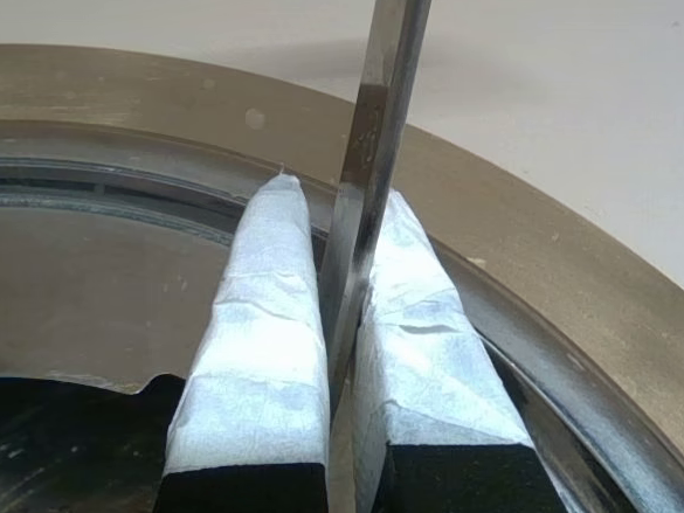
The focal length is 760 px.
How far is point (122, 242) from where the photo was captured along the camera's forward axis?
143 mm

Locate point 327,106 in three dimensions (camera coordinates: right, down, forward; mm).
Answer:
(-4, -33, 169)

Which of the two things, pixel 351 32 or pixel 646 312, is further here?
pixel 351 32

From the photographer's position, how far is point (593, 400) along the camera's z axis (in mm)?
132

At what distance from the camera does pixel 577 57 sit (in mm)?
206

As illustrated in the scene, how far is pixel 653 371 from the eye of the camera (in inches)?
5.39

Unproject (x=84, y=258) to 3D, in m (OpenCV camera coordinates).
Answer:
(-0.049, 0.000, 0.140)

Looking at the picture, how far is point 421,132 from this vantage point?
0.563ft

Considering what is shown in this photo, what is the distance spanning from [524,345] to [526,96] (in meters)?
0.081

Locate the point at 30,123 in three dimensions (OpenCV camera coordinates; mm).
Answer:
(-66, -28, 155)

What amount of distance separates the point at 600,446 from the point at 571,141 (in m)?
0.083

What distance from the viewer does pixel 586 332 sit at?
5.53 inches

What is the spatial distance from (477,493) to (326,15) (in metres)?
0.155

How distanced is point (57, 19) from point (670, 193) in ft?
0.504

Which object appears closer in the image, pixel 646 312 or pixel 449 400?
pixel 449 400

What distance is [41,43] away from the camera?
17.1cm

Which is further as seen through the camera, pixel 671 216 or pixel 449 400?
pixel 671 216

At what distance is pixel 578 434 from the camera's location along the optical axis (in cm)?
12.8

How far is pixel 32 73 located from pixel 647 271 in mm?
136

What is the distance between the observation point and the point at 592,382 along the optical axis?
0.438 feet

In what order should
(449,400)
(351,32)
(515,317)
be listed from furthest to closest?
(351,32)
(515,317)
(449,400)

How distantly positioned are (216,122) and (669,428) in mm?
103

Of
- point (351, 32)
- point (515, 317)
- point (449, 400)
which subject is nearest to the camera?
point (449, 400)
